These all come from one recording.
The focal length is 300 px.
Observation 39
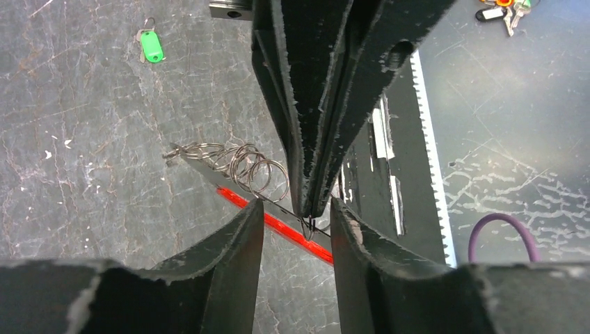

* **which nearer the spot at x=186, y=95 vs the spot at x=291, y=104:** spot at x=291, y=104
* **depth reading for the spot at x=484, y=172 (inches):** 15.0
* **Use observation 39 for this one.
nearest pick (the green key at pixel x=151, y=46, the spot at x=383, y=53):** spot at x=383, y=53
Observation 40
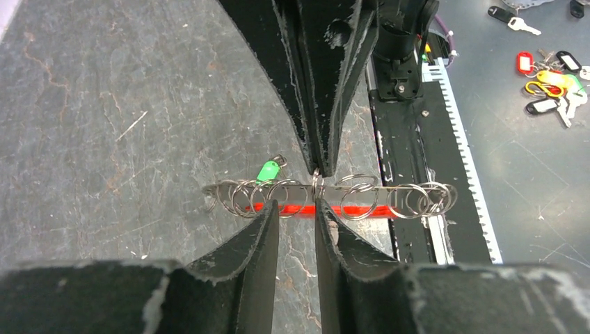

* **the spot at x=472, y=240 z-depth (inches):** 14.9
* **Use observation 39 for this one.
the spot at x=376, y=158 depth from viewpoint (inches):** 15.0
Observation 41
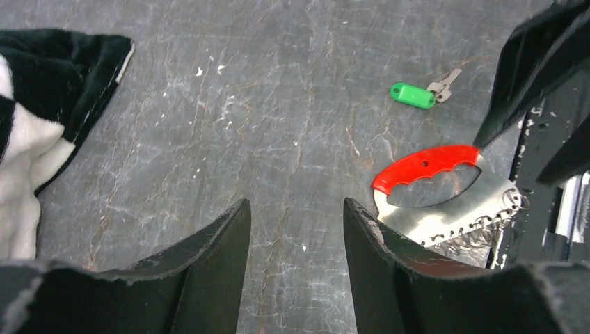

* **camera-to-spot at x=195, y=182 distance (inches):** 11.9
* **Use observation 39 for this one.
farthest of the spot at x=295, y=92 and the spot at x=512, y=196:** spot at x=512, y=196
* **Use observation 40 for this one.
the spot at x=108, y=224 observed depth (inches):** 16.7
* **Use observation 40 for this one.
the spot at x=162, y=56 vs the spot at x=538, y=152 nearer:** spot at x=538, y=152
